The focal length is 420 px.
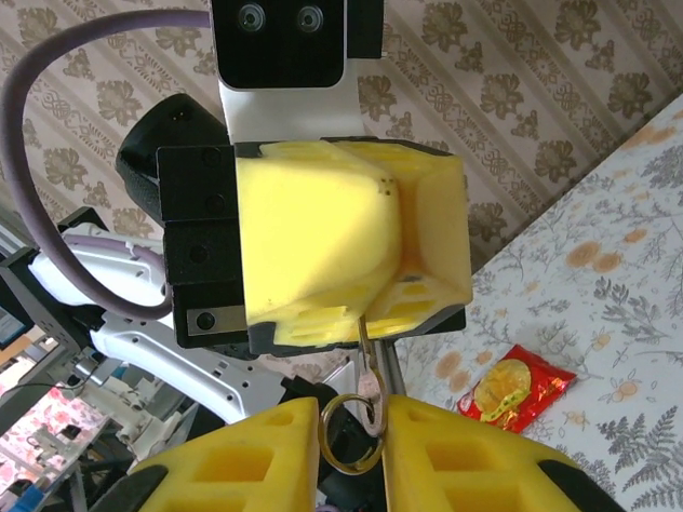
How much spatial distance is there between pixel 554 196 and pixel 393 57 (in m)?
0.340

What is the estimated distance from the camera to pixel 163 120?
0.664 feet

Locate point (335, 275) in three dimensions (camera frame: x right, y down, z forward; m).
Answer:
(-0.001, 0.003, 0.072)

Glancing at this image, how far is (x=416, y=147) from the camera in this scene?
0.364ft

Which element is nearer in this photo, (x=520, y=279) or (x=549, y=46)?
(x=520, y=279)

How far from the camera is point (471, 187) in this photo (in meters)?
0.681

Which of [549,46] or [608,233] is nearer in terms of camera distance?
[608,233]

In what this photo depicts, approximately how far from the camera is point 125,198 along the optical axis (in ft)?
2.235

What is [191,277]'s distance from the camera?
0.136 meters

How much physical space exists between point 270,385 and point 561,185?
55.7 cm

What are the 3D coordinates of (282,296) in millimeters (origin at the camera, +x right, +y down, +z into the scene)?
(-11, 8, 79)

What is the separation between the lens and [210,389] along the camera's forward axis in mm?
397

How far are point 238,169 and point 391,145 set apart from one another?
0.157 ft

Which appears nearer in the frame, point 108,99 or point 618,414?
point 618,414

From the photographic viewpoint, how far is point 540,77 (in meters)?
0.632

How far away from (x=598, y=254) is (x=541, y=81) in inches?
12.51

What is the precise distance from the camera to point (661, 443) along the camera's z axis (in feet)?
0.905

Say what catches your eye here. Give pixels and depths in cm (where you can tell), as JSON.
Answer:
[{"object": "thin metal stem", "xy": [364, 340], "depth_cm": 9.5}, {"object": "orange-red packet", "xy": [512, 388], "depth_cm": 38.5}, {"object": "gold ring", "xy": [347, 469]}]
